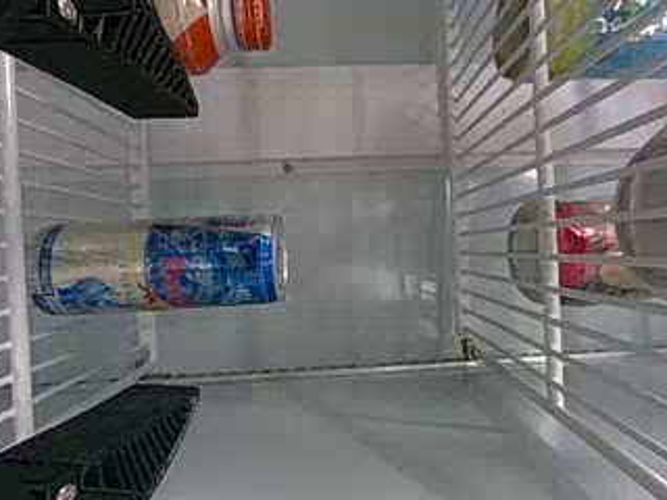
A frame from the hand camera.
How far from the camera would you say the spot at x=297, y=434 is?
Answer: Approximately 27.0 centimeters.
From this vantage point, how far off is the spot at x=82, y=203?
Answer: Approximately 38.8 centimeters.
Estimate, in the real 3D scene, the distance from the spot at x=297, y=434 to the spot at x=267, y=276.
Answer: Approximately 9.9 centimeters.
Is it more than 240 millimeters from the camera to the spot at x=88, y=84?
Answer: No.
